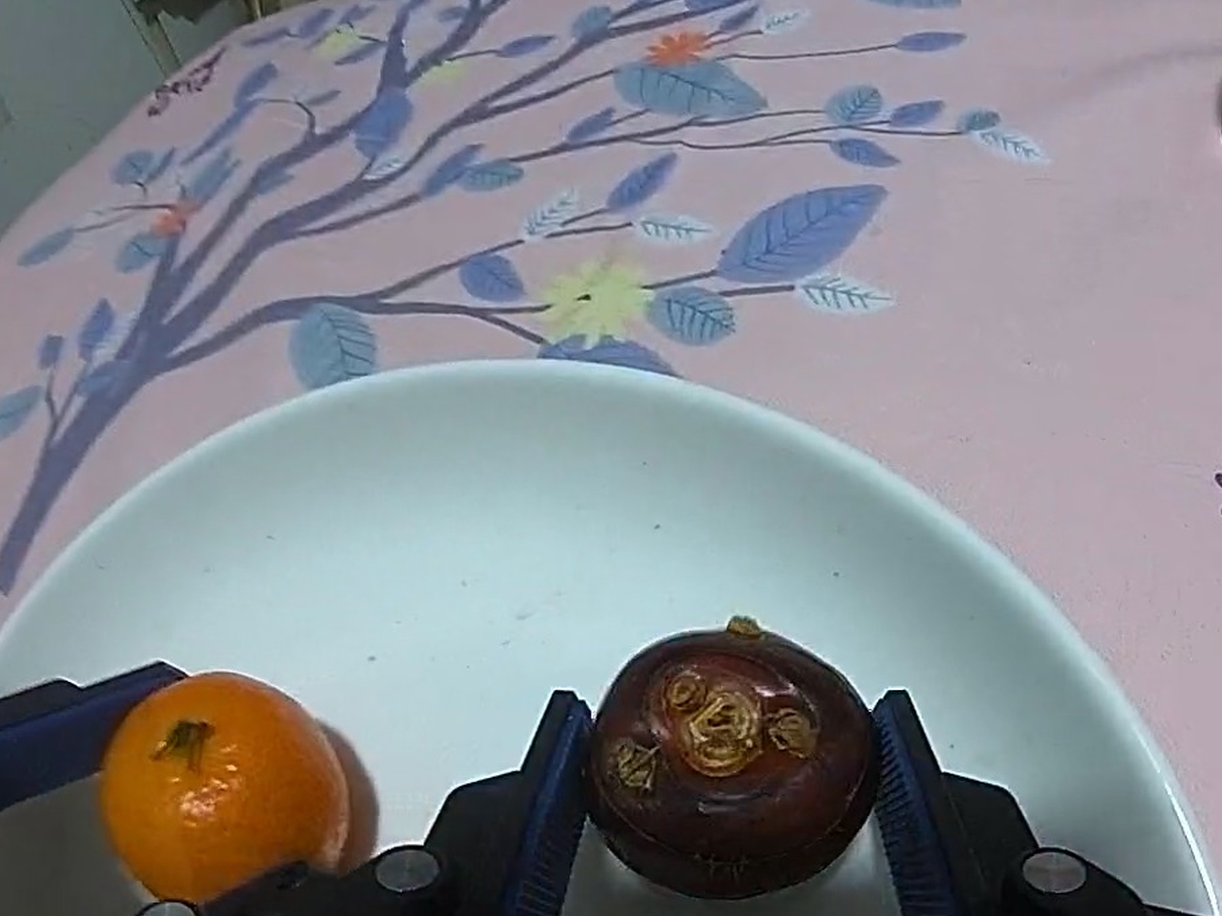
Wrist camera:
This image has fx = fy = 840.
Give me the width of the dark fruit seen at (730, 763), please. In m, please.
I'd put it at 0.041 meters.
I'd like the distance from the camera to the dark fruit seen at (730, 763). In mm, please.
Approximately 110 millimeters.
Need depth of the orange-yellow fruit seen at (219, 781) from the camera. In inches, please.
Around 4.2 inches.
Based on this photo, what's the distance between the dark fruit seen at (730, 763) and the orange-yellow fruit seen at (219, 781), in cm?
7.9 centimeters or so.
